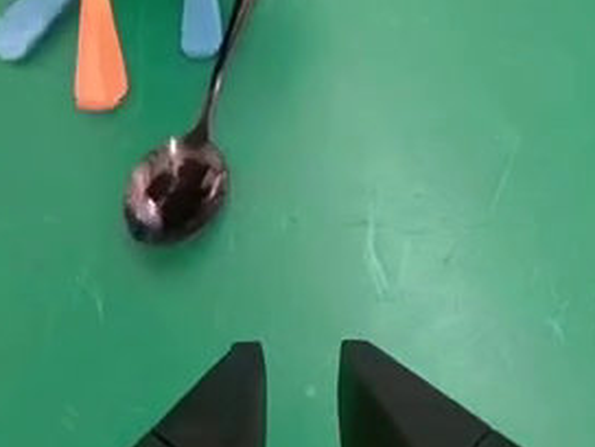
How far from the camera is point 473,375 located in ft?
0.897

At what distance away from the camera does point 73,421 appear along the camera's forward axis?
264 mm

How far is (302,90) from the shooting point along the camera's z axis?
307mm

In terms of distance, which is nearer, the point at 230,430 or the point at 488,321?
the point at 230,430

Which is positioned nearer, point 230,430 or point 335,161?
point 230,430

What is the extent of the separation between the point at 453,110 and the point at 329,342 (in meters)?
0.110

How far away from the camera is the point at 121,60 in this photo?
30.9 centimetres

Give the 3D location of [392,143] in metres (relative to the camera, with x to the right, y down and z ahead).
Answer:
(0.038, -0.032, 0.301)

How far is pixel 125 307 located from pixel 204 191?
0.056 m

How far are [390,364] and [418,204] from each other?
20.2cm

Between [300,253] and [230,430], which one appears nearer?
[230,430]

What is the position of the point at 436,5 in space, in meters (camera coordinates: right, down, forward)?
(0.059, -0.094, 0.321)

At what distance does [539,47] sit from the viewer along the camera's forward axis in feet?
1.034

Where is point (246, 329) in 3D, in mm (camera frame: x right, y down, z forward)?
(-21, 41, 276)

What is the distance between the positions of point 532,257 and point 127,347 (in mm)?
161

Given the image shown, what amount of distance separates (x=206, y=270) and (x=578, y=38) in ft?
0.606

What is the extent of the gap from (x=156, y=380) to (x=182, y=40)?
5.76 inches

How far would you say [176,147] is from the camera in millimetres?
287

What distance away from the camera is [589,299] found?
0.283 meters

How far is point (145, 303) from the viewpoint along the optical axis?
278 mm

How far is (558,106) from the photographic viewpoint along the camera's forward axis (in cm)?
30.7
